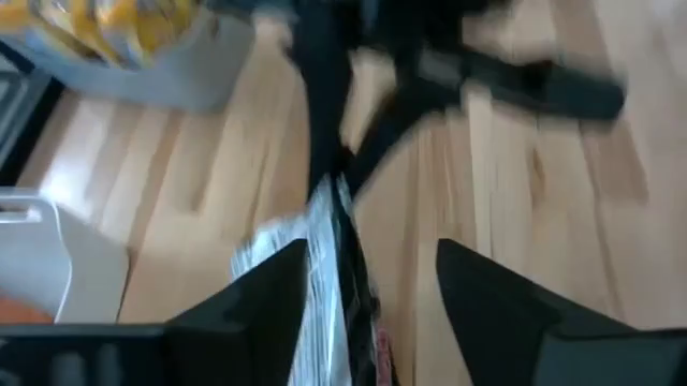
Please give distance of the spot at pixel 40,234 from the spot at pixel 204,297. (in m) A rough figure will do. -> Roughly 0.14 m
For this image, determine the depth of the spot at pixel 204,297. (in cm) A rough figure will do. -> Roughly 26 cm
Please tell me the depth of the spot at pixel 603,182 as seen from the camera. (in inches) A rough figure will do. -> Roughly 11 in
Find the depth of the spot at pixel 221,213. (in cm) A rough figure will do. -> Roughly 29 cm
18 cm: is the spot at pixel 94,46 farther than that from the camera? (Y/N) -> Y
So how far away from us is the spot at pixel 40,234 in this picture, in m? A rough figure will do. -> Roughly 0.27 m
